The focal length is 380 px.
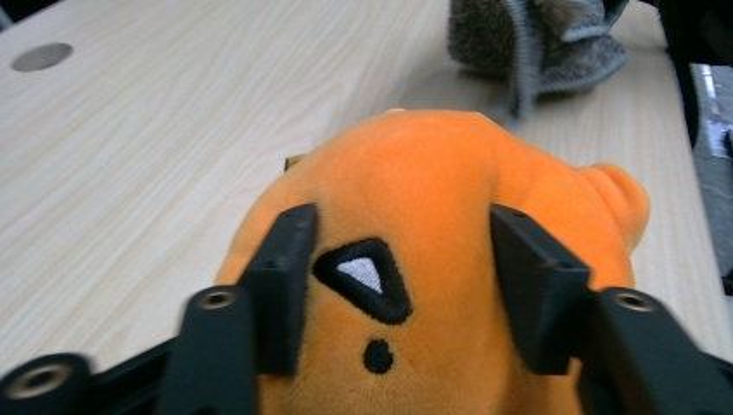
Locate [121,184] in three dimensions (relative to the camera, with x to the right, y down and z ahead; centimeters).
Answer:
(-15.4, -1.5, 23.5)

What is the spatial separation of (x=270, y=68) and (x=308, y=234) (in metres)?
0.260

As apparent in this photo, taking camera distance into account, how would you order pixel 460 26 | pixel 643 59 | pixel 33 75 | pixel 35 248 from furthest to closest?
pixel 33 75 → pixel 643 59 → pixel 460 26 → pixel 35 248

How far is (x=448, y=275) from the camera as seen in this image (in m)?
0.088

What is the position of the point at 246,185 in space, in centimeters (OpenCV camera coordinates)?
(-7.3, -1.3, 22.9)

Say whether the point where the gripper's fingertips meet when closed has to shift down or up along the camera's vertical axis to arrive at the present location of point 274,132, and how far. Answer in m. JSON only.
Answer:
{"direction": "up", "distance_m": 0.060}

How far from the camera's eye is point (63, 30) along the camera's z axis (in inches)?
14.64

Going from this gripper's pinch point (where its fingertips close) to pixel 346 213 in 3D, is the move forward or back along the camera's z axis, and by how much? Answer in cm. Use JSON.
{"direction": "back", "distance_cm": 2.1}

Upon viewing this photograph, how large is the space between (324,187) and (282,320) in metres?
0.037

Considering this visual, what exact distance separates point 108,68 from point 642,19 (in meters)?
0.471

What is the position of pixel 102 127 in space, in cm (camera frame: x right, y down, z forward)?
(-19.3, -5.9, 27.2)

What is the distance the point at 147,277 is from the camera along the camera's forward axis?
0.631 feet

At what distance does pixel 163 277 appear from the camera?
0.629 ft

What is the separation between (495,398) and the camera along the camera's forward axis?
0.272 ft

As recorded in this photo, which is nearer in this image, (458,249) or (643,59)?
(458,249)

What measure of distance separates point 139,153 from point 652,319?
0.283 m

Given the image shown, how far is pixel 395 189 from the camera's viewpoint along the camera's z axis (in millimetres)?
92

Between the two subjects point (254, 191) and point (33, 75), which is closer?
point (254, 191)

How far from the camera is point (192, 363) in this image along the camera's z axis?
5.2 cm

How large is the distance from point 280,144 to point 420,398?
20.1 centimetres

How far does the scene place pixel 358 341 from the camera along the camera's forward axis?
0.275 ft

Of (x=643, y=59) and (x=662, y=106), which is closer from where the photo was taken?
(x=662, y=106)

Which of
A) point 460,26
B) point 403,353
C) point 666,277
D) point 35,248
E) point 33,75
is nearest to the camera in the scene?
point 403,353

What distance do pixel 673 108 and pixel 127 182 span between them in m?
0.368

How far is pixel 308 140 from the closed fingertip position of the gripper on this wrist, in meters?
0.155

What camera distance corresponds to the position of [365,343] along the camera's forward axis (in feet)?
0.275

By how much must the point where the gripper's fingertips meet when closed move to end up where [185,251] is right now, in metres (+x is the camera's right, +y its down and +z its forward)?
(-0.107, 0.016, 0.088)
